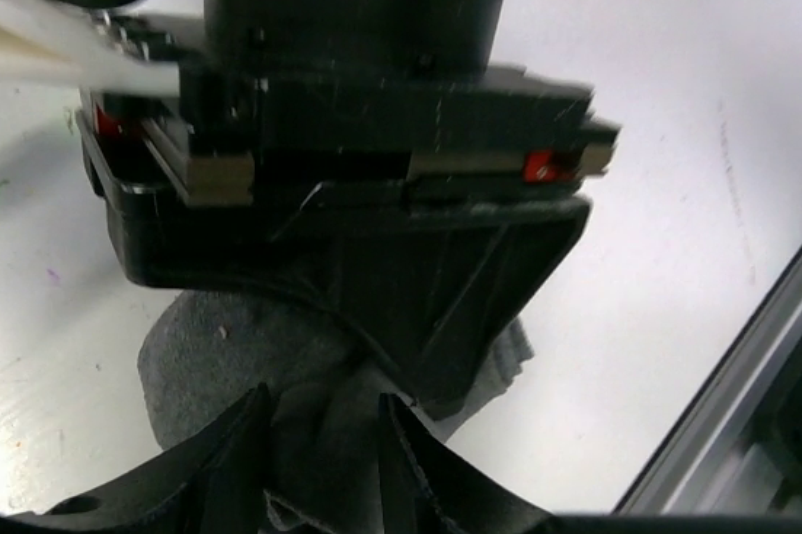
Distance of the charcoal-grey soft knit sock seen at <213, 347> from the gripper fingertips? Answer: Around 33 millimetres.
